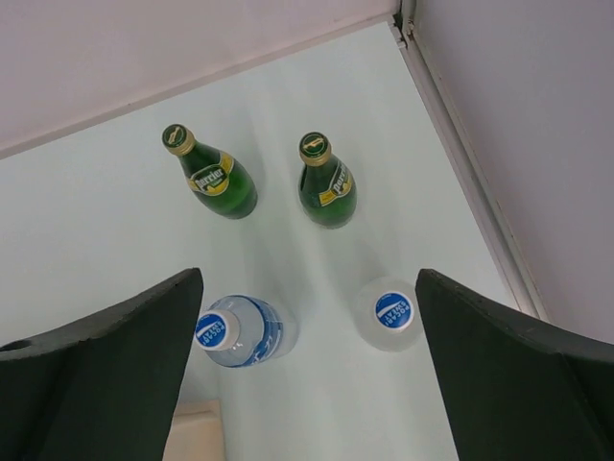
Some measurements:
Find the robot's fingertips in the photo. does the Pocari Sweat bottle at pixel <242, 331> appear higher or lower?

lower

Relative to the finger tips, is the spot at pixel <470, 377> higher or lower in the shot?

lower

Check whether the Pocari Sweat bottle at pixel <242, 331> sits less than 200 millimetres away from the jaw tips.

yes

